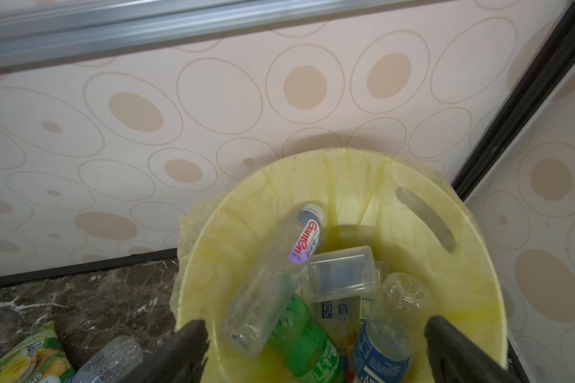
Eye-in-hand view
1. Is the green bottle at pixel <308, 347> beyond where the jaws end up after a 3 inches advance along their pointing direction? Yes or no?
yes
2. What forward advance puts the fingertips level with the blue-labelled bottle at pixel <385, 343>, in inches?
4.0 inches
3. Tell me whether the blue-labelled bottle at pixel <385, 343> is left or right of the end effector.
right
4. Determine the lateral and vertical displacement of the end effector required to align it with the green bottle at pixel <308, 347> in the gripper's own frame. (in inches)
0.3 inches left, then 6.9 inches down
